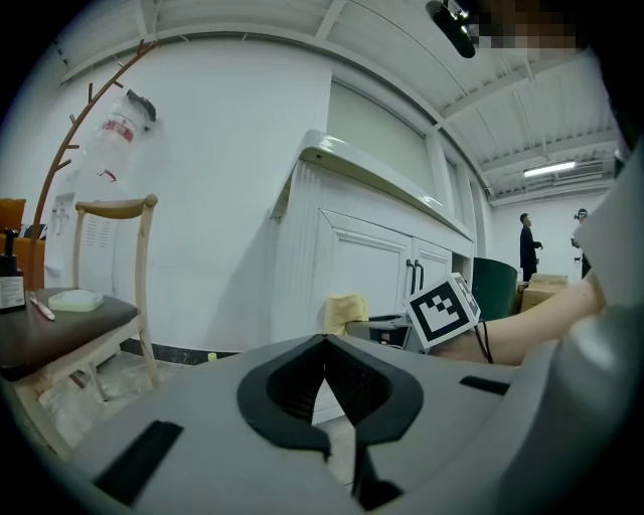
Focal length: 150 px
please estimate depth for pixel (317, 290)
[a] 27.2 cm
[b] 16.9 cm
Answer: a
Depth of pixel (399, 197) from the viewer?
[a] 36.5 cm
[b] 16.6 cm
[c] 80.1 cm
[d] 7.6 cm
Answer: a
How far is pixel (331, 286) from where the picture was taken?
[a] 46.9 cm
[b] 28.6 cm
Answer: b
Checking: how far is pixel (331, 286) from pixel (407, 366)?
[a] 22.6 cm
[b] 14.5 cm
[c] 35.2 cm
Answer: a
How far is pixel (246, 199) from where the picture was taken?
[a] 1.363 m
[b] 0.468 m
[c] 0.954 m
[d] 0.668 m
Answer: d
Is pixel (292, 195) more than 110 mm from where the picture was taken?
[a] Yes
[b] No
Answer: a
